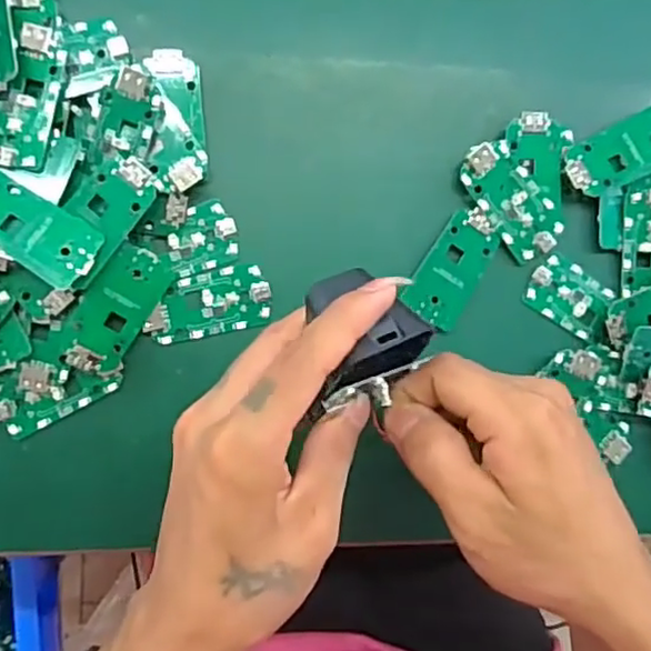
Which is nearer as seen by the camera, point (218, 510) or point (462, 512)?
point (218, 510)

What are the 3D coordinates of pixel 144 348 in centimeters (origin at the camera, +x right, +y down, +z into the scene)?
(-8.9, 1.1, 34.2)

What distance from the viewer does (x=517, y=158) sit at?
0.36 m

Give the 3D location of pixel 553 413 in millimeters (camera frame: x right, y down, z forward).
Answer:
(85, 33, 258)

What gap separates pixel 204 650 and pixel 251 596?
25 mm

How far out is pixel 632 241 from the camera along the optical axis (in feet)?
1.21

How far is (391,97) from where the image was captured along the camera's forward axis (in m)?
0.36

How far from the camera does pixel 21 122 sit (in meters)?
0.32

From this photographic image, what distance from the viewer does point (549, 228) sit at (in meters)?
0.36

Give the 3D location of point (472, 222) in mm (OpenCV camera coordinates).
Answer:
(76, -53, 358)

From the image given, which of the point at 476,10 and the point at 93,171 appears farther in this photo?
the point at 476,10

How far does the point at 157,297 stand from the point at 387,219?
122 mm

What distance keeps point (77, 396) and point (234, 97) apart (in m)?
0.17

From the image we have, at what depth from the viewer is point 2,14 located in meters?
0.31

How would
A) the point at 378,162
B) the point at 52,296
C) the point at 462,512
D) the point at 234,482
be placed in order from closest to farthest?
the point at 234,482 → the point at 462,512 → the point at 52,296 → the point at 378,162

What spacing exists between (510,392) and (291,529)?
0.314 ft

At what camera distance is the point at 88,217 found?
1.053 ft

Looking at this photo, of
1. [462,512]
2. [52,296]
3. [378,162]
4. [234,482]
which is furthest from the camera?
[378,162]

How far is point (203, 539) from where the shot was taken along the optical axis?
0.788 feet

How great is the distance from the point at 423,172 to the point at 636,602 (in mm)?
217

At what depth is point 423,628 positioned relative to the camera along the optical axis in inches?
17.91

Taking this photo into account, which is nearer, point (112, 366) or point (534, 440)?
point (534, 440)

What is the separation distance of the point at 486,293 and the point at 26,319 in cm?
22.9
